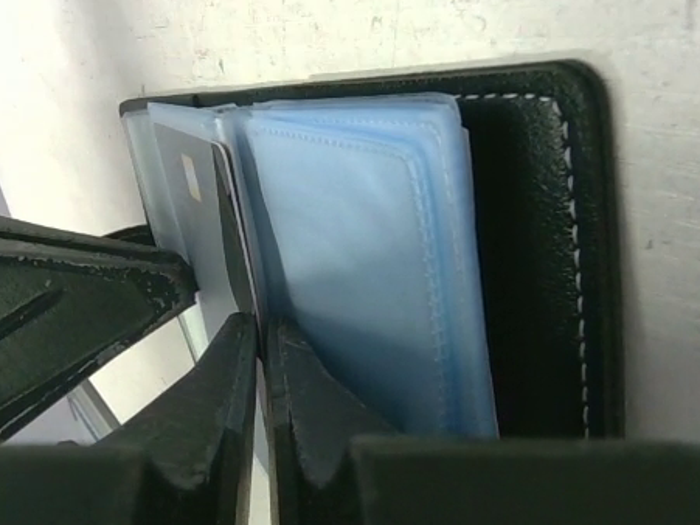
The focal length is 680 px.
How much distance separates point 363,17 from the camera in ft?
0.326

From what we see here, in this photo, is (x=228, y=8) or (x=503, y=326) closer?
(x=503, y=326)

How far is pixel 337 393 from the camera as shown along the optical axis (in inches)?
3.84

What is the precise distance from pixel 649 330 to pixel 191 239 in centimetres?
12.3

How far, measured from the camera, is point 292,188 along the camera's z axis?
120 millimetres

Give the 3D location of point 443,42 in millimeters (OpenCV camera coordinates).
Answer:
(12, -29, 89)

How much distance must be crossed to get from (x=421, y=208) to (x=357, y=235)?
0.019 m

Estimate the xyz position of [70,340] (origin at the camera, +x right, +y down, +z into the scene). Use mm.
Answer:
(-77, 22, 179)

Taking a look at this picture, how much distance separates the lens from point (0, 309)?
17.1 cm

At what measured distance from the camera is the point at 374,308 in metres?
0.108

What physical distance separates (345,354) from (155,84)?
0.099 metres

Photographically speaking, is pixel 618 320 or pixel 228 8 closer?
pixel 618 320

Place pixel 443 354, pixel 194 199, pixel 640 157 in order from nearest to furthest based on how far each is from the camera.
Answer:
1. pixel 640 157
2. pixel 443 354
3. pixel 194 199

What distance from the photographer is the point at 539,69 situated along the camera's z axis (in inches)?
3.00

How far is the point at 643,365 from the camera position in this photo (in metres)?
0.084

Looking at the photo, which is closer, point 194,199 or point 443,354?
point 443,354

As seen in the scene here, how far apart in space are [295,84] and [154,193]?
0.083 metres

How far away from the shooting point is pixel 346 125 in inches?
3.91

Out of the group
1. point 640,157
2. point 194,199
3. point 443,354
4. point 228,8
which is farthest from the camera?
point 194,199

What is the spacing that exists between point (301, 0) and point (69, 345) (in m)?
0.118

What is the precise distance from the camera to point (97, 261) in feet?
0.577

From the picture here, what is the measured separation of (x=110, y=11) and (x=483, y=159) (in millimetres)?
143

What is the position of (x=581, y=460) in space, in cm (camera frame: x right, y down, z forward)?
(1.1, 1.0, 3.5)
